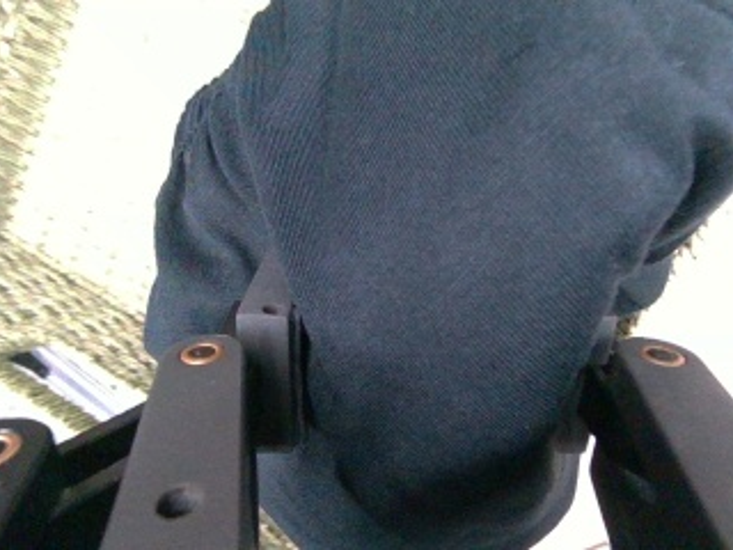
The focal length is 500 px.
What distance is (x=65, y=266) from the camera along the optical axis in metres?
0.327

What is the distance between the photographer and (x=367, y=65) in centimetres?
7.3

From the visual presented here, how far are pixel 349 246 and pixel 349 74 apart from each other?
26 millimetres

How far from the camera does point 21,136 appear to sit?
0.321m

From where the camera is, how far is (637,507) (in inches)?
2.53

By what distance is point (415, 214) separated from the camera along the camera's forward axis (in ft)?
0.242

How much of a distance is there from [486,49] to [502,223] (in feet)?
0.080

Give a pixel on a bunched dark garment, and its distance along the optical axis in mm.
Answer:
(482, 230), 72 mm

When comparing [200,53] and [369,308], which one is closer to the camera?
[369,308]

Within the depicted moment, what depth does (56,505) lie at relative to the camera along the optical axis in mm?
60

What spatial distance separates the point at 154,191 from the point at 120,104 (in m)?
0.057

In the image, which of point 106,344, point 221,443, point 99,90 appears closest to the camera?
point 221,443

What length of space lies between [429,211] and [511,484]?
47 mm

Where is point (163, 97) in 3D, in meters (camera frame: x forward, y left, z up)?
(0.300, 0.122, 0.107)

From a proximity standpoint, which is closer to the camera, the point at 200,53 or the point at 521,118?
the point at 521,118

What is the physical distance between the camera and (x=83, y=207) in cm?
32.2

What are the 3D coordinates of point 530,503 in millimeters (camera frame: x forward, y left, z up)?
(83, -28, -38)

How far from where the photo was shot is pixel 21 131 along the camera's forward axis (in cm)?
32.0
